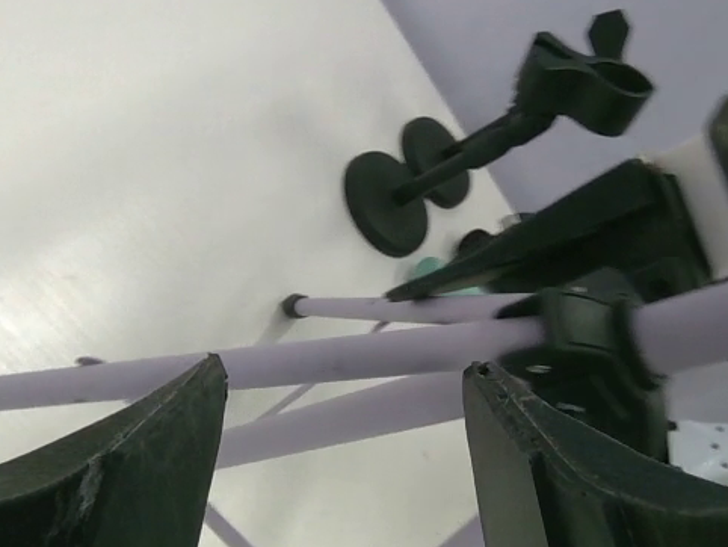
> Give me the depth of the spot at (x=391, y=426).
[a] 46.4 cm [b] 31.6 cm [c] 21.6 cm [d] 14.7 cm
c
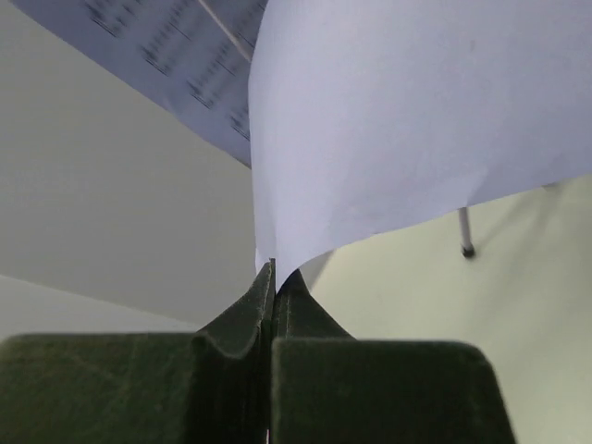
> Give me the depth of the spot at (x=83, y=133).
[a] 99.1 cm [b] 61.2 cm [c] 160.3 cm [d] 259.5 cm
b
